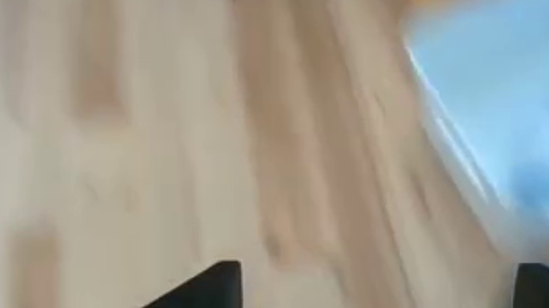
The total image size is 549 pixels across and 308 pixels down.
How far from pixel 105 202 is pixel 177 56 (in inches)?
4.62

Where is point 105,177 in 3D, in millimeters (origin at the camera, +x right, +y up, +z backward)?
(-112, -16, -402)

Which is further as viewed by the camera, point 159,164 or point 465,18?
point 159,164

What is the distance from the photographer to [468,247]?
330 millimetres

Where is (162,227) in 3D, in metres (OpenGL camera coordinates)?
(-0.070, -0.047, -0.377)

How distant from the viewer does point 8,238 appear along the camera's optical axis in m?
0.397

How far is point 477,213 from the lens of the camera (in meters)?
0.337

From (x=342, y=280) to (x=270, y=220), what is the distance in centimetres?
5.9

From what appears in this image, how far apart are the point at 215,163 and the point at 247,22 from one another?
0.372 ft

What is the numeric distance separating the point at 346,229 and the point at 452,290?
0.072m

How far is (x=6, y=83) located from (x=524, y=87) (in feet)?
1.200

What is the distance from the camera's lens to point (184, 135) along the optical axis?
1.325 ft

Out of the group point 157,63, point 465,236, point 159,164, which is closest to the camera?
point 465,236

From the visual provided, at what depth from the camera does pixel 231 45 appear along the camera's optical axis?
1.407 ft

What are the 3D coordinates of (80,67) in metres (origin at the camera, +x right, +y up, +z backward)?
(-0.142, 0.063, -0.448)

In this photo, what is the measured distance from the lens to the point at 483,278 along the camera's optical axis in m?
0.321

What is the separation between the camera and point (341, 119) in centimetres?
38.5

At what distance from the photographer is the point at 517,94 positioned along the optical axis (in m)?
0.326

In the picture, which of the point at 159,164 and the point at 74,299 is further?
the point at 159,164

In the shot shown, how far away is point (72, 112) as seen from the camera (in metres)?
0.432

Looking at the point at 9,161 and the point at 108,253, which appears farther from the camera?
the point at 9,161

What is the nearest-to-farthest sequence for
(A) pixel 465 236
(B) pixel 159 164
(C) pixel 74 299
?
(A) pixel 465 236, (C) pixel 74 299, (B) pixel 159 164

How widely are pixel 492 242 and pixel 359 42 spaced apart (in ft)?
0.542
